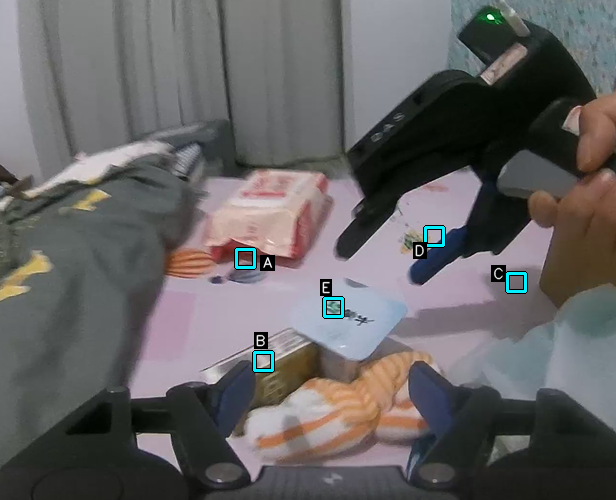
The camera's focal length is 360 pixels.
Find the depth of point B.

~20.6 cm

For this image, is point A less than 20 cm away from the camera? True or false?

False

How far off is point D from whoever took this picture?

~43.1 cm

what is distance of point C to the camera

~33.8 cm

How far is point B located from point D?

~30.4 cm

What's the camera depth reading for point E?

~23.7 cm

